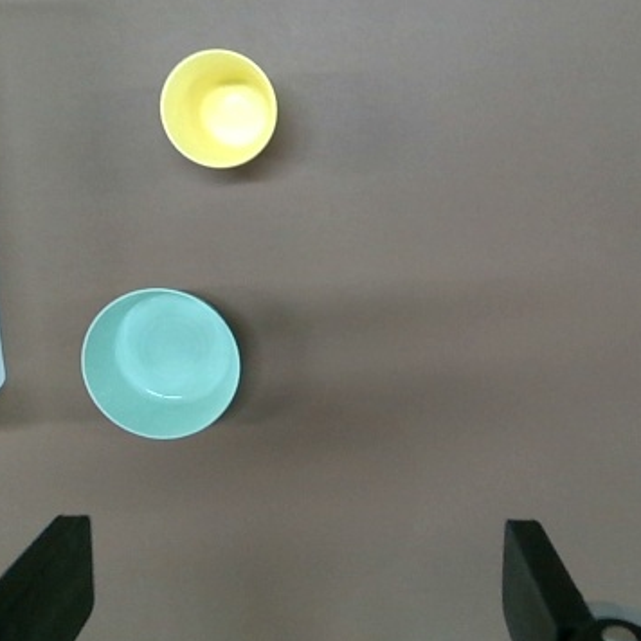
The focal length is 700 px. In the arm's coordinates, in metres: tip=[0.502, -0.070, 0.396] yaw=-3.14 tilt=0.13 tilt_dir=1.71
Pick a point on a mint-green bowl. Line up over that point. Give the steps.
Mint-green bowl: pixel (157, 353)
Going straight down, the gripper lands at: (323, 235)
Gap right in the image ≈ -0.140 m
Gap up in the image ≈ -0.095 m
Image right, in the arm's axes = (cos(yaw), sin(yaw)) = (cos(-3.14), sin(-3.14)) = (-1.000, -0.002)
Image up, in the arm's axes = (-sin(yaw), cos(yaw)) = (0.002, -1.000)
Move = gap right × image right + gap up × image up = -0.140 × (-1.000, -0.002) + (-0.095) × (0.002, -1.000) = (0.140, 0.095) m
Target = tip + move = (0.502, -0.070) + (0.140, 0.095) = (0.642, 0.025) m
Length of the move = √(0.140² + 0.095²) = 0.169 m
Lined up before moving (within 0.02 m)? 0.169 ≥ 0.02, so no
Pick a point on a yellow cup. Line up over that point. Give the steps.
Yellow cup: pixel (218, 98)
Going straight down, the gripper lands at: (323, 235)
Gap right in the image ≈ -0.077 m
Gap up in the image ≈ 0.109 m
Image right, in the arm's axes = (cos(yaw), sin(yaw)) = (cos(-3.14), sin(-3.14)) = (-1.000, -0.002)
Image up, in the arm's axes = (-sin(yaw), cos(yaw)) = (0.002, -1.000)
Move = gap right × image right + gap up × image up = -0.077 × (-1.000, -0.002) + 0.109 × (0.002, -1.000) = (0.077, -0.109) m
Target = tip + move = (0.502, -0.070) + (0.077, -0.109) = (0.579, -0.179) m
Length of the move = √(0.077² + (-0.109)²) = 0.133 m
Lined up before moving (within 0.02 m)? 0.133 ≥ 0.02, so no
